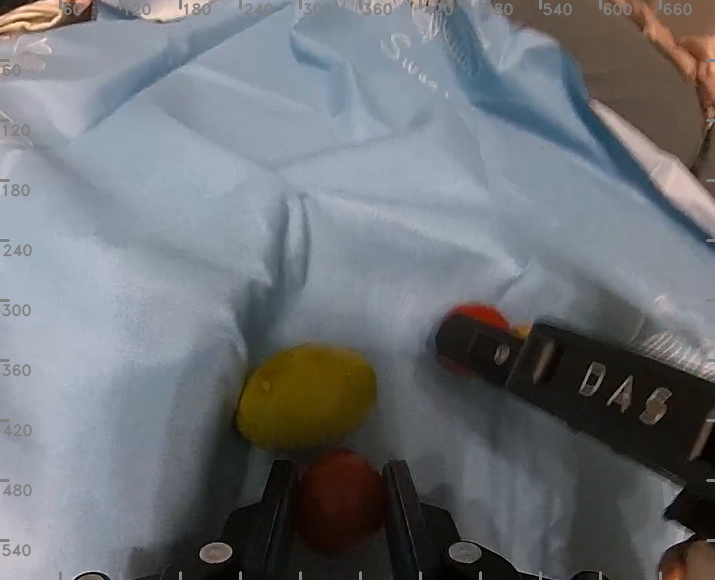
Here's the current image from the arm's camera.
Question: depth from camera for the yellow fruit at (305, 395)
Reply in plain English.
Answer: It's 117 millimetres away.

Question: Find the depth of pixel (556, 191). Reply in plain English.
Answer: The depth is 321 millimetres.

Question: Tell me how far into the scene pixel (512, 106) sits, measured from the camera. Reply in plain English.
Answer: Maybe 386 millimetres.

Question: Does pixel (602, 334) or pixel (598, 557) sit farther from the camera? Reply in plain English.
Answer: Pixel (602, 334), it's more distant.

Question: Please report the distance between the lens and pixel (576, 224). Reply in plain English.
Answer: It's roughly 296 millimetres from the lens.

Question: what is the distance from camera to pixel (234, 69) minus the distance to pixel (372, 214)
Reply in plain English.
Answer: Roughly 96 millimetres farther from the camera.

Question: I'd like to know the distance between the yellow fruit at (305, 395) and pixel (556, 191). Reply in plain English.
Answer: 295 millimetres or so.

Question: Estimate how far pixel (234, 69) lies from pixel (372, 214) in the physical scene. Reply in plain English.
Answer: Looks like 187 millimetres.

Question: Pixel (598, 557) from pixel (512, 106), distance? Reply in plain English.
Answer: About 394 millimetres, straight-line.

